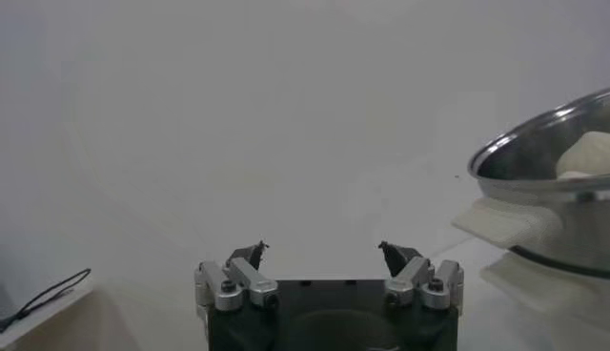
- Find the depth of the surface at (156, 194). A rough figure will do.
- Looks like 0.60 metres.
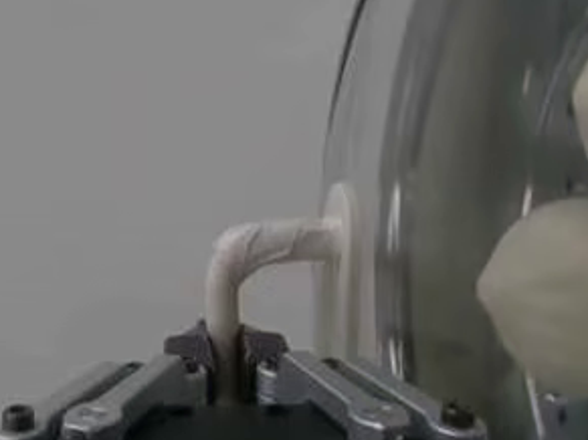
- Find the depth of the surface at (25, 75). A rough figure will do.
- Looks like 0.51 metres.
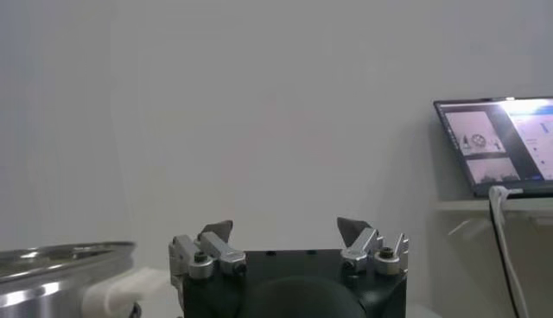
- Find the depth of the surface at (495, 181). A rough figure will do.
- Looks like 0.60 metres.
